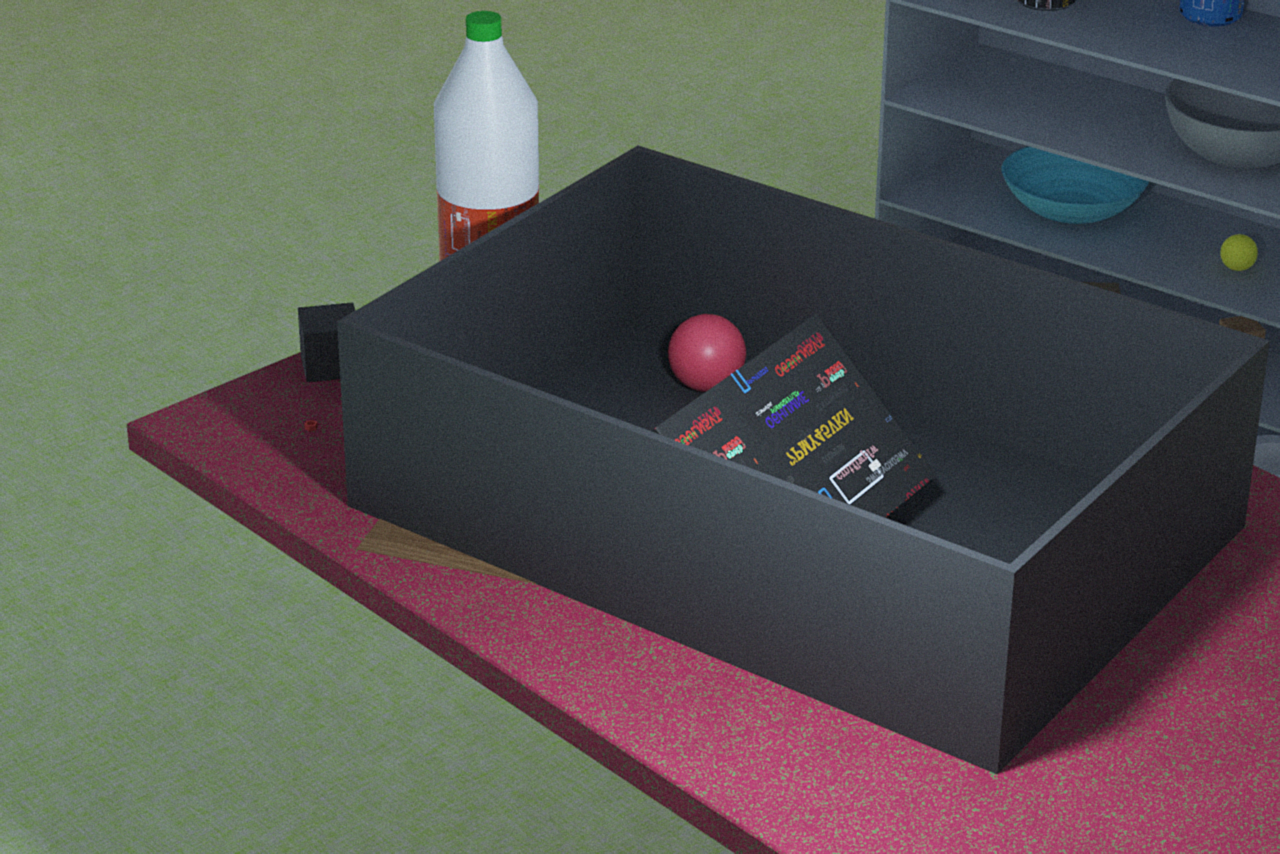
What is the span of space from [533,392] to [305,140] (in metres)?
2.283

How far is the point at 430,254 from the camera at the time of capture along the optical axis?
4006mm

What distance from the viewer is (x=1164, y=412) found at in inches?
89.58

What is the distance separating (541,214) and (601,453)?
1.160ft

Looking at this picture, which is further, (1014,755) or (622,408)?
(622,408)

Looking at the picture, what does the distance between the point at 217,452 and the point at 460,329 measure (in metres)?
0.230

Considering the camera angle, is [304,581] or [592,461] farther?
[304,581]

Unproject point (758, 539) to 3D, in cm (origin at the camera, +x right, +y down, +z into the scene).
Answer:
(8.5, 8.1, 204.7)

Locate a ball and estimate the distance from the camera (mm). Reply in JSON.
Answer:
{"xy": [705, 351], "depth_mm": 2418}

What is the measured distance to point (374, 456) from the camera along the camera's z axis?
225.9 centimetres

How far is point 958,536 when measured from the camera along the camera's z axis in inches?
89.15

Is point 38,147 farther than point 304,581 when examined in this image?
Yes

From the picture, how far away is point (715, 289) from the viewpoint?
2.505 metres

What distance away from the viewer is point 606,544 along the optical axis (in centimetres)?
214.3

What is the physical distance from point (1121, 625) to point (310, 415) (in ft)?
2.384

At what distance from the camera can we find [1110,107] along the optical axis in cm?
346.1

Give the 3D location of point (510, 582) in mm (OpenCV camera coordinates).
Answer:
(-100, 120, 2211)

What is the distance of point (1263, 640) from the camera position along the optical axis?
2.147 metres
